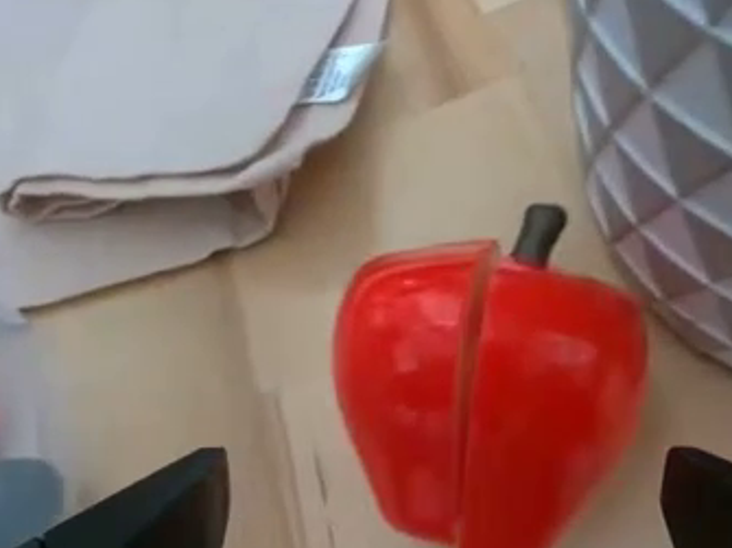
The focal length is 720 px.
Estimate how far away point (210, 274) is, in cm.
19.8
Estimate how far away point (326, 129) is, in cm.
18.7
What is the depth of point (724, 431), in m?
0.15
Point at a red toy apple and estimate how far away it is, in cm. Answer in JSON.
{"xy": [490, 348], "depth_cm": 11.0}
